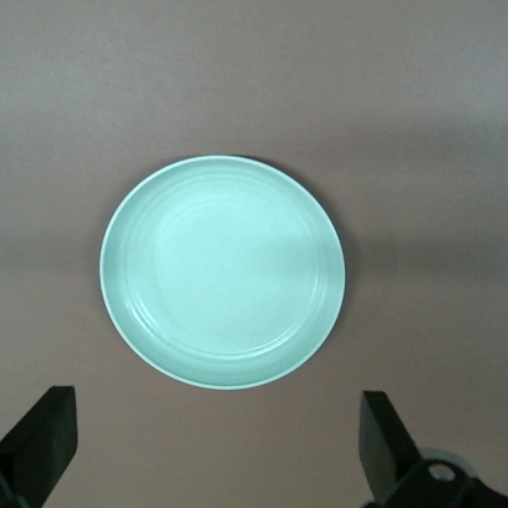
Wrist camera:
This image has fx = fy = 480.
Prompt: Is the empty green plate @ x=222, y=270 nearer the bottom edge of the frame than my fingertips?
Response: No.

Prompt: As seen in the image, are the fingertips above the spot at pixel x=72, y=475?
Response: Yes.

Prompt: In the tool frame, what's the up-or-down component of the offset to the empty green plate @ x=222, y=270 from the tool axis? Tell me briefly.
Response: Move 0.7 cm up.

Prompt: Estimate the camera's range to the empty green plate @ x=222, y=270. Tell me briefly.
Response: About 41.1 cm from the camera.

